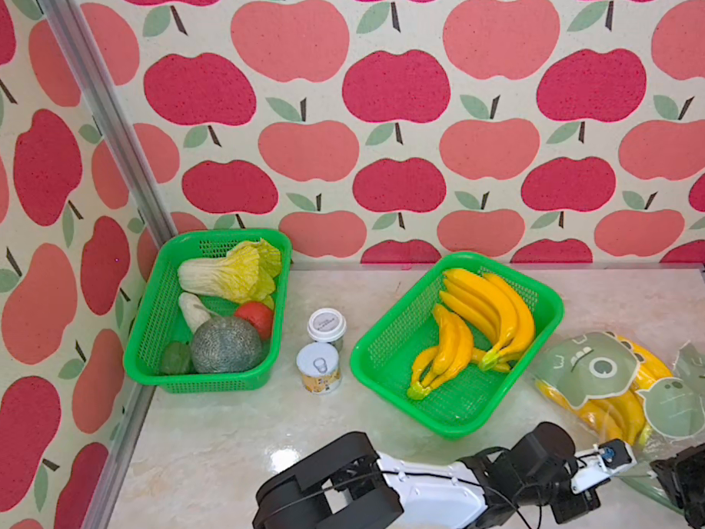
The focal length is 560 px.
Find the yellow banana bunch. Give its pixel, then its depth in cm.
(495, 307), 104.3 cm
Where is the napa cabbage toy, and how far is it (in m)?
(246, 272), 1.086 m
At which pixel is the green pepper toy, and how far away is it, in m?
(177, 354), 1.015 m
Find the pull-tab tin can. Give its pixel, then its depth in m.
(318, 363), 1.008 m
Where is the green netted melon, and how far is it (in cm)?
(220, 343), 96.1 cm
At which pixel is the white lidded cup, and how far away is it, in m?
(324, 324), 1.047 m
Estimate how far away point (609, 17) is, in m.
0.894
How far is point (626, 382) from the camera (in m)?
0.931
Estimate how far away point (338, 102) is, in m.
0.993
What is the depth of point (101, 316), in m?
0.973
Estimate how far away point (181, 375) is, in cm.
99.4
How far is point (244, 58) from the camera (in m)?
0.931
